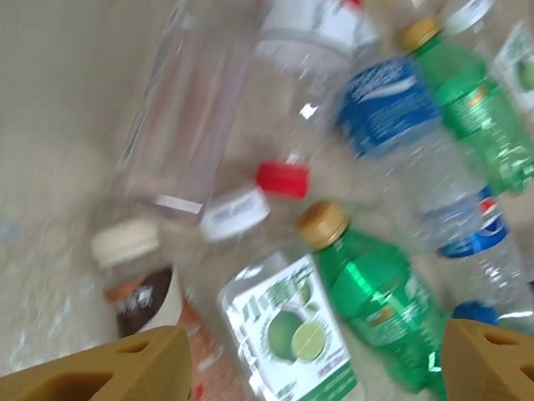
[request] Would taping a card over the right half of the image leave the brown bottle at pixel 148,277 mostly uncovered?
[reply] yes
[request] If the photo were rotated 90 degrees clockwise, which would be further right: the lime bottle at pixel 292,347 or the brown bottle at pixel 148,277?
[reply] the brown bottle
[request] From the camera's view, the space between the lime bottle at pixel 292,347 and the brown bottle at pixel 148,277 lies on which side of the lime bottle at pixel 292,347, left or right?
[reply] left
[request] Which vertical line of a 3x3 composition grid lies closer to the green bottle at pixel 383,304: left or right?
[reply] right
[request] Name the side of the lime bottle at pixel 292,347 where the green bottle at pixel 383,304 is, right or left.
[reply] right
